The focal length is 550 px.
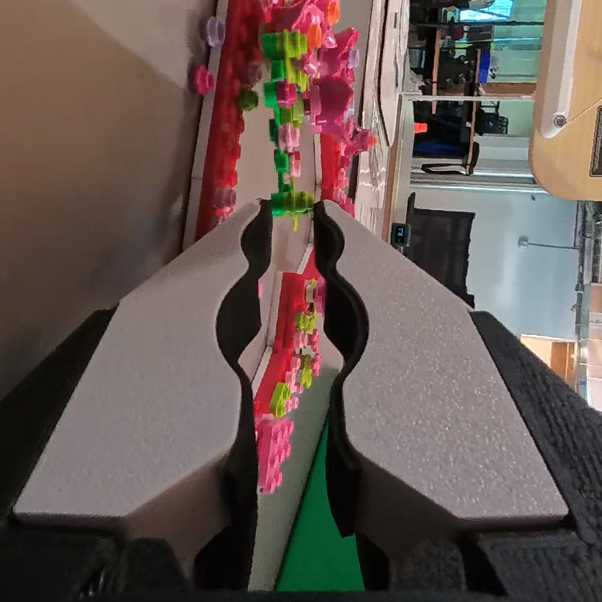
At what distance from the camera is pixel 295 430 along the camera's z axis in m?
0.316

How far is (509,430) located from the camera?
7.6cm

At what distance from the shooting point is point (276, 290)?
0.789 feet

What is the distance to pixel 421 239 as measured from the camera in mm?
2900

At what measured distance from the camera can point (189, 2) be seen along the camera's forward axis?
0.446ft

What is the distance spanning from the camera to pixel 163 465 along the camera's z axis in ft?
0.236

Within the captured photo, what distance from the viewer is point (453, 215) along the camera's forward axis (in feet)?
9.436
